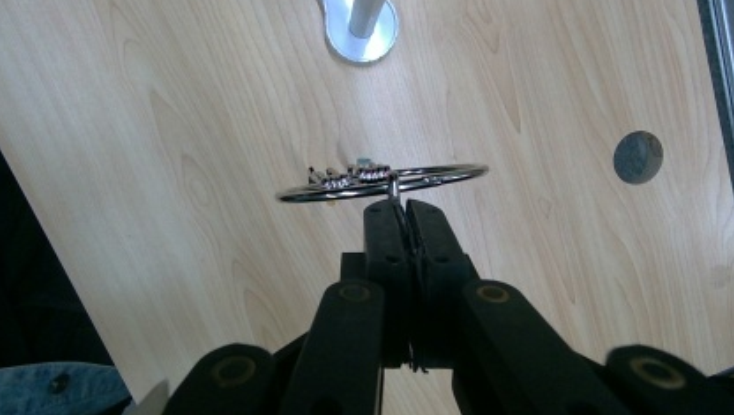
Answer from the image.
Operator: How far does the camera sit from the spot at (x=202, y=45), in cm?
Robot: 30.5 centimeters.
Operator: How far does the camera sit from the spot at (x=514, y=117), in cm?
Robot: 33.9 centimeters.
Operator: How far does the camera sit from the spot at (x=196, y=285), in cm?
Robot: 33.2 centimeters.
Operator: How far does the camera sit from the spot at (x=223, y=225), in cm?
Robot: 32.7 centimeters.
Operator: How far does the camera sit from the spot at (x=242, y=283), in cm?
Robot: 33.6 centimeters.
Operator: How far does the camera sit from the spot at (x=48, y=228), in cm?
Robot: 31.3 centimeters.
